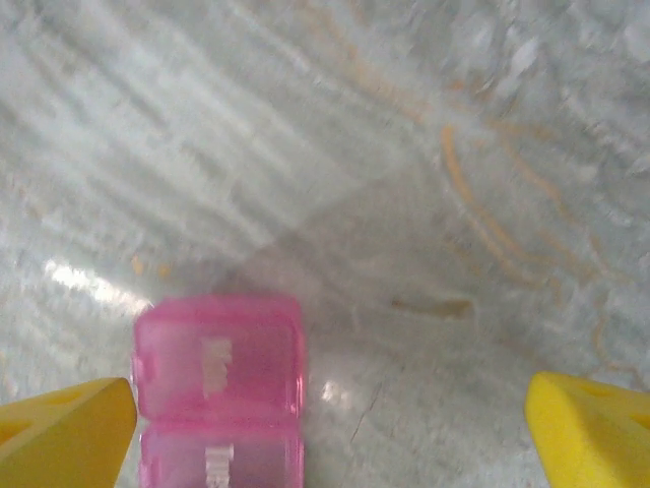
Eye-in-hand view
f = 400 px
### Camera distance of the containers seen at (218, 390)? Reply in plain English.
The estimated depth of the containers seen at (218, 390) from the camera is 9.7 centimetres.

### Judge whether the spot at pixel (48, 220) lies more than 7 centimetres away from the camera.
yep

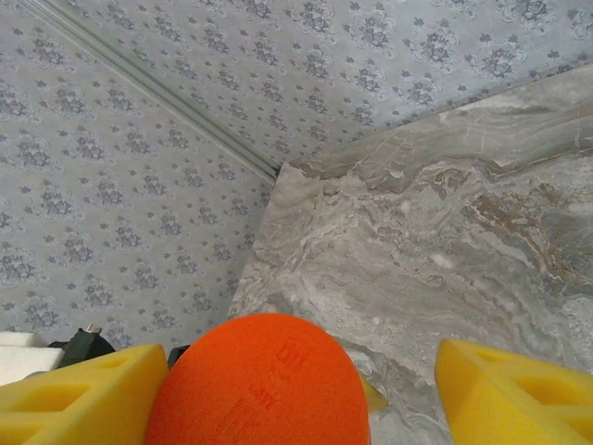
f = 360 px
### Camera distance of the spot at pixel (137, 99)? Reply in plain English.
The estimated depth of the spot at pixel (137, 99) from the camera is 71.9 centimetres.

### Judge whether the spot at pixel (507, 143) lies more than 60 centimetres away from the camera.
nope

